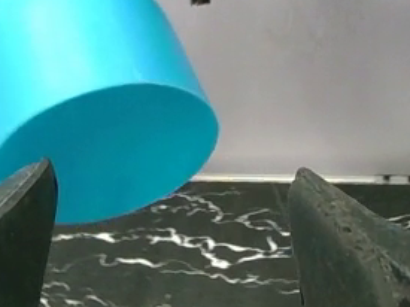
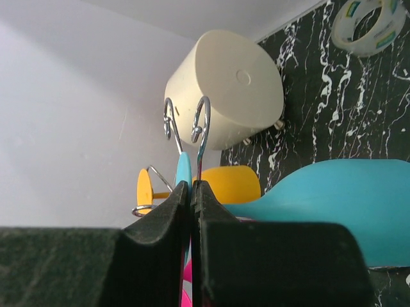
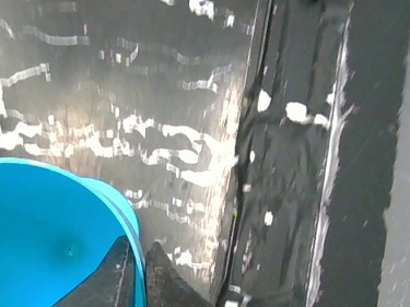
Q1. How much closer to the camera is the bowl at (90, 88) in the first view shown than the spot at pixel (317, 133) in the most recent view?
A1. 0.189 m

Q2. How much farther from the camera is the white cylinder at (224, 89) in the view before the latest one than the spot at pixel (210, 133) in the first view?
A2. 0.297 m

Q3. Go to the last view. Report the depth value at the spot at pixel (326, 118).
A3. About 0.364 m

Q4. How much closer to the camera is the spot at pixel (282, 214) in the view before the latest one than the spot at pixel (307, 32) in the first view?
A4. 0.554 m

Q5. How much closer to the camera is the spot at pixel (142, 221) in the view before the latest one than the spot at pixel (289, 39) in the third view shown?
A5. 0.289 m

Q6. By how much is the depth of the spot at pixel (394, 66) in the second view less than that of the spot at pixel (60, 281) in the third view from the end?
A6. 0.318 m

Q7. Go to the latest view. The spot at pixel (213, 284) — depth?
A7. About 0.321 m

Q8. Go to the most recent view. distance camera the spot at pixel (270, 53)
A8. About 0.367 m

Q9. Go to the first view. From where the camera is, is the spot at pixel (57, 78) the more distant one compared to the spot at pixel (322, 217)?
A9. Yep

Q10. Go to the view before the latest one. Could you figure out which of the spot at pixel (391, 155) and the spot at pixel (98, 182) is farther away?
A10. The spot at pixel (98, 182)

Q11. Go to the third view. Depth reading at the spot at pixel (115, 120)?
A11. About 0.332 m

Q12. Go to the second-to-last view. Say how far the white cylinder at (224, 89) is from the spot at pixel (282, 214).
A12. About 0.413 m

